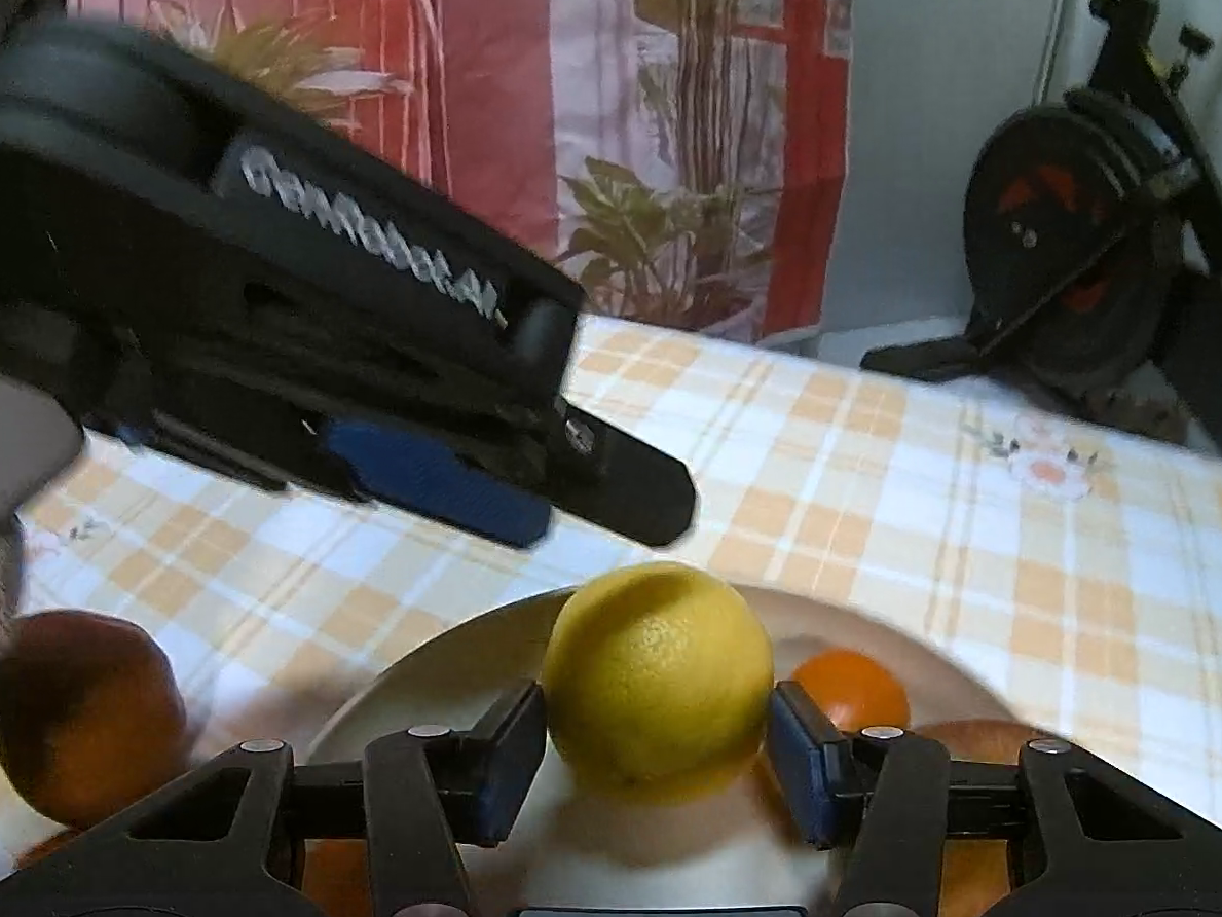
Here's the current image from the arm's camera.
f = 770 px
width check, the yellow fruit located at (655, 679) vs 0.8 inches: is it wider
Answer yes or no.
yes

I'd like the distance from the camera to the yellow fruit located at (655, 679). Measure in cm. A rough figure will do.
Looks like 13 centimeters.

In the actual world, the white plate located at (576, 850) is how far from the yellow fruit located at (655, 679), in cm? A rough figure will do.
It comes to 7 centimeters.

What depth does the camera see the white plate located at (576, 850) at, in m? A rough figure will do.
Approximately 0.17 meters.

